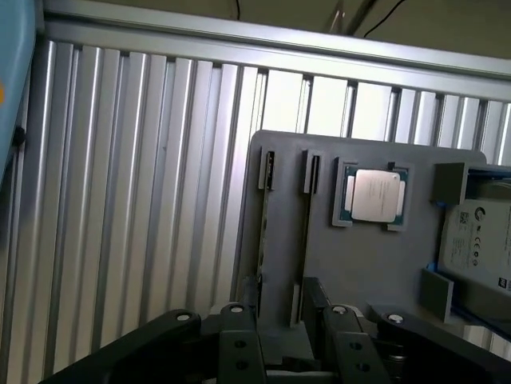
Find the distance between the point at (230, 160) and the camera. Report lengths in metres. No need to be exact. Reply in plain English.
0.28m or so.

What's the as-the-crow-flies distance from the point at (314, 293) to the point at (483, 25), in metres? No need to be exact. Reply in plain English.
Estimated: 1.46m.

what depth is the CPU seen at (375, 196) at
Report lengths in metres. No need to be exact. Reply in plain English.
Estimated at 0.26m.

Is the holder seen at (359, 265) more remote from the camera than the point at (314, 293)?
yep

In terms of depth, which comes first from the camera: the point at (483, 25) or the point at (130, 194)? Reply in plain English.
The point at (130, 194) is nearer.

